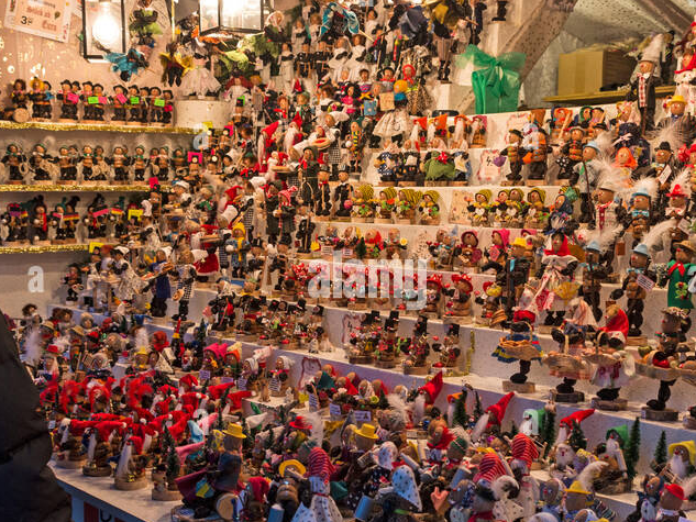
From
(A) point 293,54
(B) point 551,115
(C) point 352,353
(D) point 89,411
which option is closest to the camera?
(D) point 89,411

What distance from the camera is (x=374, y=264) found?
5.61 metres

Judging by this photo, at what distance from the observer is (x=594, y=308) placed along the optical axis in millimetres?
4233

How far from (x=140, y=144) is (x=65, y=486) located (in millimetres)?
6414

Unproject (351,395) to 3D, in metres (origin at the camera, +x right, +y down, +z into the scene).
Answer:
(0.01, 0.52, 3.69)

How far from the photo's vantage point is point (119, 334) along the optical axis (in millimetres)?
5871

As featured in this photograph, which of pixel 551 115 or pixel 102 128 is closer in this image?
pixel 551 115

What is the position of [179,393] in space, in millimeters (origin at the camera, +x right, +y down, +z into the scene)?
(-695, 553, 3961)

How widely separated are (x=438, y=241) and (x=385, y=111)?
1898 mm

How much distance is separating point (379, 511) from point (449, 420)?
1437 mm

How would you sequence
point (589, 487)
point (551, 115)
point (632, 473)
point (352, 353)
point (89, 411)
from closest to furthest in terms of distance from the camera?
point (589, 487) → point (632, 473) → point (89, 411) → point (352, 353) → point (551, 115)

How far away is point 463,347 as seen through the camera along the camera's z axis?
15.2ft

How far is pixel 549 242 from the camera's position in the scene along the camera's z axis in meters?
4.41

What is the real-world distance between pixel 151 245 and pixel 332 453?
4.43 meters

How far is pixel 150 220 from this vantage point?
8815mm

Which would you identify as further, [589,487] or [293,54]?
[293,54]

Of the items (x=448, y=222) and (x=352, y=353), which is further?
(x=448, y=222)

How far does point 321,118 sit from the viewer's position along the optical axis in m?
7.74

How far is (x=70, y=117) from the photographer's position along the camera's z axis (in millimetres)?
9098

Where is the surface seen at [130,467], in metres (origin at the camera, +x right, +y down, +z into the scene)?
(-0.78, 0.75, 3.44)

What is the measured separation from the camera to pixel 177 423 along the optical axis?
356 centimetres

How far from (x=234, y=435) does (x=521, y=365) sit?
1484 millimetres

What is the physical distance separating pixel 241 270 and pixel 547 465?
3271 mm
